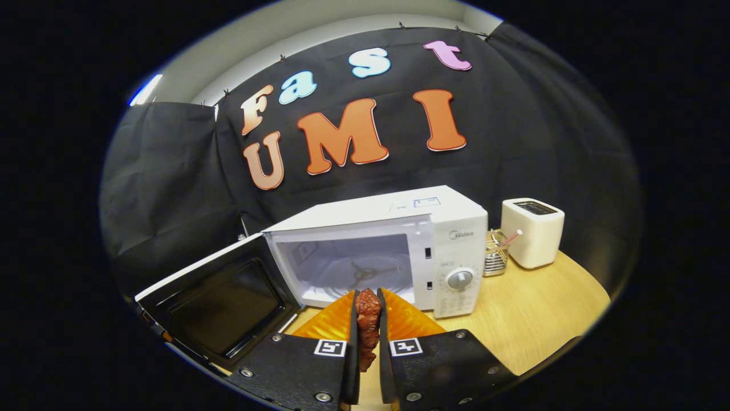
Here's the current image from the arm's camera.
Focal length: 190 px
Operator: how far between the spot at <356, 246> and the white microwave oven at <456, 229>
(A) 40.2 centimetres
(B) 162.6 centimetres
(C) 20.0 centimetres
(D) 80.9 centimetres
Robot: A
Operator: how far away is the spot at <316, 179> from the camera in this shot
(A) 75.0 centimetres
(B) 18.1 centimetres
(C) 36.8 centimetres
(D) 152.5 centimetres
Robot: A
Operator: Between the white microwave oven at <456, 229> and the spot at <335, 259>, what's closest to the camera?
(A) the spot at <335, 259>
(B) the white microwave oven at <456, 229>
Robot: B
